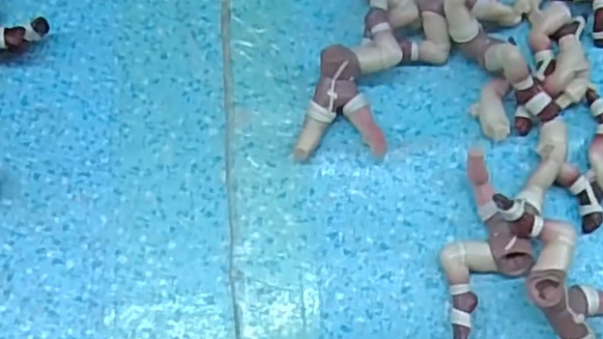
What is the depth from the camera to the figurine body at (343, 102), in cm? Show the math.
Opposite edges: (343, 45), (299, 161)
Actual span parallel to the image plane ≈ 4.0 cm
Apparent span = √((343 − 299)² + (161 − 45)²) = 124 px
Focal length ≈ 650 px
Distance = focal length × actual span / apparent span = 650 × 4.0 / 124 = 21.0 cm
